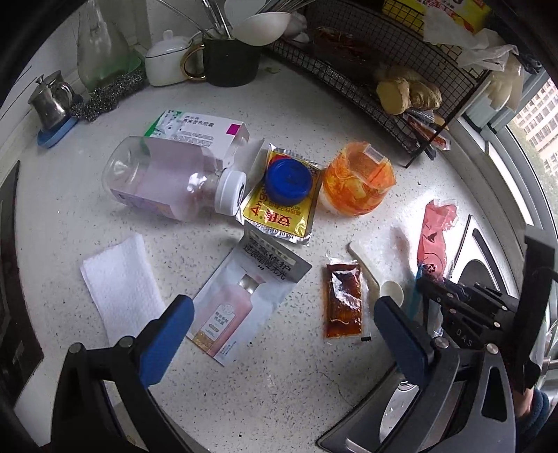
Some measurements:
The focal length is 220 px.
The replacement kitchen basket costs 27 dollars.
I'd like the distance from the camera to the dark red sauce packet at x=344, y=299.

18.0 cm.

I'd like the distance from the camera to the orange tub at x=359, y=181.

16.3 cm.

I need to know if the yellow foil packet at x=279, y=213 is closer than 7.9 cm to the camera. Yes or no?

No.

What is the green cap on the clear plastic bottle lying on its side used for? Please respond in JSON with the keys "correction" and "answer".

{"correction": "The cap on the clear plastic bottle is white, not green.", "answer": "It closes the mouth of the bottle."}

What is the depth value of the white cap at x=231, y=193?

15.4 cm.

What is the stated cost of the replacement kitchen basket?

27 dollars

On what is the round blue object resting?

The round blue object is resting on a yellow packet.

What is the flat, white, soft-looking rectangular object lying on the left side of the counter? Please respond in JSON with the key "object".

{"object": "folded paper towel or cloth"}

